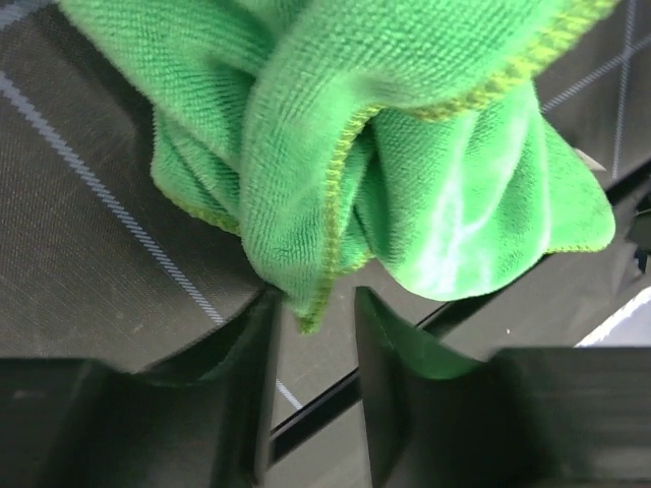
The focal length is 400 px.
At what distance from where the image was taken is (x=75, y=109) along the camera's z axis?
10.0cm

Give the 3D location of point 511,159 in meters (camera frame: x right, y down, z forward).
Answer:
(0.062, -0.029, 0.133)

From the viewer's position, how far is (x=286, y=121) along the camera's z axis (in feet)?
0.27

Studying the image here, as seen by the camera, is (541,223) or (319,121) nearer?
(319,121)

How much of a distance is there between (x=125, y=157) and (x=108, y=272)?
3.7 centimetres

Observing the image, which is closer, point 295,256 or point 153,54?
point 153,54

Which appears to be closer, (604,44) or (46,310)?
(46,310)

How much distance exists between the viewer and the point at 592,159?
0.670ft

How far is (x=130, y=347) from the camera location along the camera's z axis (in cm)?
13.8

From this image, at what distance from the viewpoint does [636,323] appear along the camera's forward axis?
12.75 inches

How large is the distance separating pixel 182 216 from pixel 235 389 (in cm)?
6.8

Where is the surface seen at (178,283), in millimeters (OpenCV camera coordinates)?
(-50, 13, 135)

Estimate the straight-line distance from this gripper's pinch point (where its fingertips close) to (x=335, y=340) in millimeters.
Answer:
42

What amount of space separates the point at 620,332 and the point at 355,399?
0.25 m

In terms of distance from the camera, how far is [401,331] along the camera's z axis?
9.7 centimetres

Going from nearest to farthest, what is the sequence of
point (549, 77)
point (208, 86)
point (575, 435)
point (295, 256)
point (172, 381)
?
point (575, 435)
point (172, 381)
point (208, 86)
point (295, 256)
point (549, 77)

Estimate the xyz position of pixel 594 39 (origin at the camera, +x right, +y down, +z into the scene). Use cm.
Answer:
(11.3, -8.7, 16.6)

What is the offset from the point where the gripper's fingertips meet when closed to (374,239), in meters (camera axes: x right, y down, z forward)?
(0.020, -0.021, -0.013)

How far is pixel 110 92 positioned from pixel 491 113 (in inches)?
4.15

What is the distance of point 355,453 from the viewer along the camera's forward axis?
23.0cm

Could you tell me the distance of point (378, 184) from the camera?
0.404ft

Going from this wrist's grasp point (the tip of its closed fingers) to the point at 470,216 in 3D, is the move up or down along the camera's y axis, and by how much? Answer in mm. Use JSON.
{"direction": "up", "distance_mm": 30}

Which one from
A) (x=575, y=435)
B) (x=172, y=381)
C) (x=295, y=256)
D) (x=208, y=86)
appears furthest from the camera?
(x=295, y=256)

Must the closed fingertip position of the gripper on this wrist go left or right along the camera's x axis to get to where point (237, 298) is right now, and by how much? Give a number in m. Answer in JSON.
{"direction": "left", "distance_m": 0.030}

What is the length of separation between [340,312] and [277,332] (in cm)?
3.9

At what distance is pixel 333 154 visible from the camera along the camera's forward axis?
0.09 meters

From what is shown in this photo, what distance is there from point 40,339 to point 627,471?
5.77 inches
